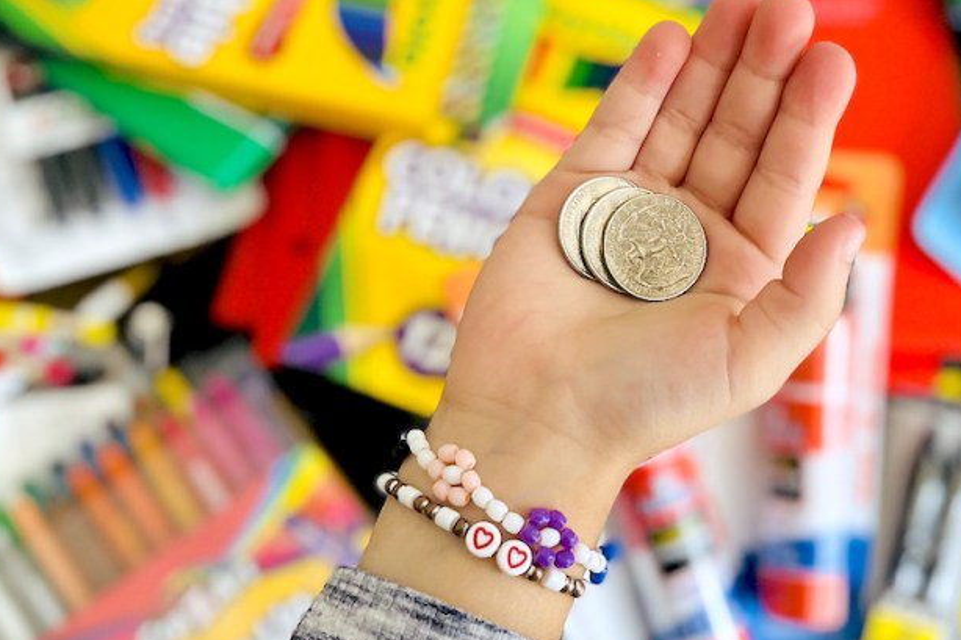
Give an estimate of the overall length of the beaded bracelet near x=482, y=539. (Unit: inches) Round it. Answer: ~2 in
